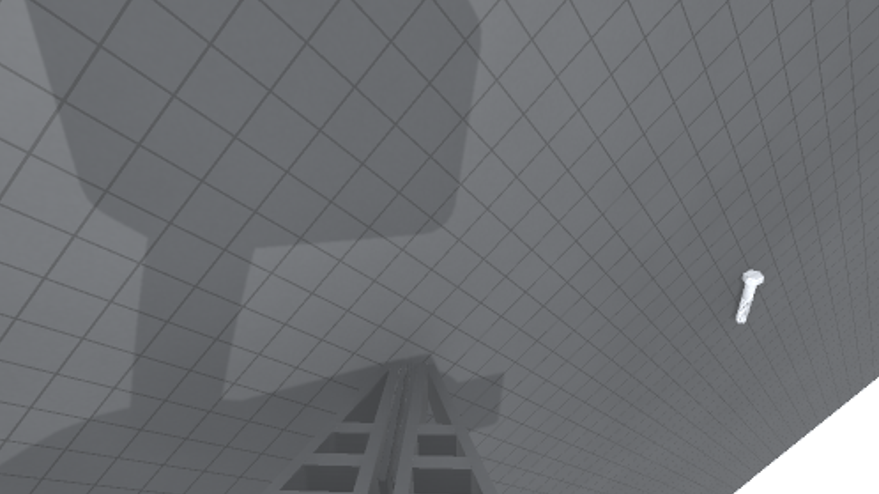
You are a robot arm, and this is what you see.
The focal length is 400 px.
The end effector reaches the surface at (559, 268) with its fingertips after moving 35 mm right, 22 mm up and 16 mm forward.
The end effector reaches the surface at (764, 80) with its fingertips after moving 79 mm right, 63 mm up and 30 mm forward.
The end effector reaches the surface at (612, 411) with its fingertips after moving 68 mm right, 48 mm down and 38 mm forward.
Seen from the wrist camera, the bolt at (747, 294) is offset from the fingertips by 106 mm right.
